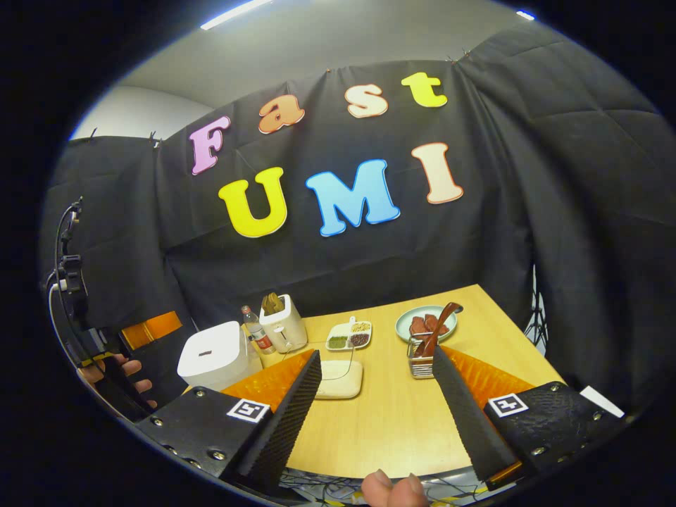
the dark wooden spoon at x=438, y=324 depth estimate	18 in.
distance to the spot at pixel x=231, y=127 minus distance to the pale wooden table at x=386, y=429	21 in.
the spot at pixel x=198, y=174 distance from lens	35 in.
